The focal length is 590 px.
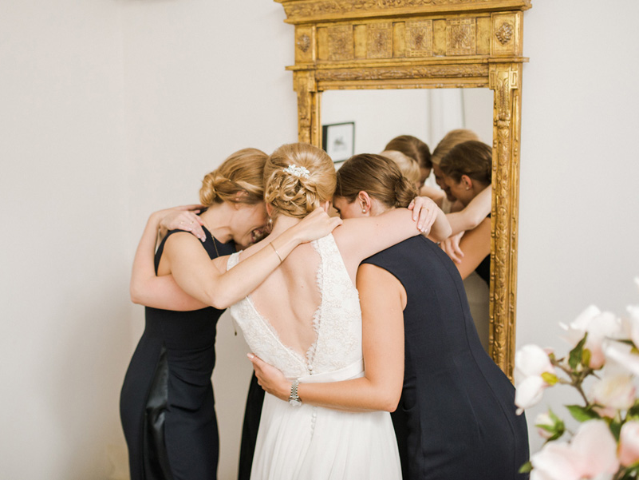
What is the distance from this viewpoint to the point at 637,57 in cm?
184

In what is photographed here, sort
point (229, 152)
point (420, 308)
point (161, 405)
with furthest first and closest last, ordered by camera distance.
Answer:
1. point (229, 152)
2. point (161, 405)
3. point (420, 308)

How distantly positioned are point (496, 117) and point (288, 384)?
3.70ft

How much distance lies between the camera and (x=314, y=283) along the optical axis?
1511 mm

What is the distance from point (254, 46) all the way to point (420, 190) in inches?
37.6

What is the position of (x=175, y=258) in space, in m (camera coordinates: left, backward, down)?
(0.43, -1.77, 0.05)

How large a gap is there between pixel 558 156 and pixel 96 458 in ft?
8.02

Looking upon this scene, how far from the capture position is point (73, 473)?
272 cm

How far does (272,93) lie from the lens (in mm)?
2475

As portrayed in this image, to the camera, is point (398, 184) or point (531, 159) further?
point (531, 159)

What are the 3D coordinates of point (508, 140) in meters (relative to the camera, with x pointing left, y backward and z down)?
(-0.64, -1.98, -0.34)

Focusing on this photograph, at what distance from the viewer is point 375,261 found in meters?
1.55

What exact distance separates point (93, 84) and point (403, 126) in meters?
1.45

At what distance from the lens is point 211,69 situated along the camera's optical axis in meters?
2.58

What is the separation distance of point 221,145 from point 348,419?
145cm

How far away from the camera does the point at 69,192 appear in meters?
2.58

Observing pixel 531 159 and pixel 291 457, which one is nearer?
pixel 291 457

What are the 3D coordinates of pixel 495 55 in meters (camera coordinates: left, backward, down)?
(-0.59, -1.96, -0.62)

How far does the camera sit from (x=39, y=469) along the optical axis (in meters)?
2.55

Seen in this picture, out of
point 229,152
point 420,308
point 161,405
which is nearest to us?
point 420,308

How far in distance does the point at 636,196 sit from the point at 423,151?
72 centimetres

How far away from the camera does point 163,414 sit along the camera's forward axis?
78.5 inches

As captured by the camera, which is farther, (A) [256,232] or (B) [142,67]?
(B) [142,67]
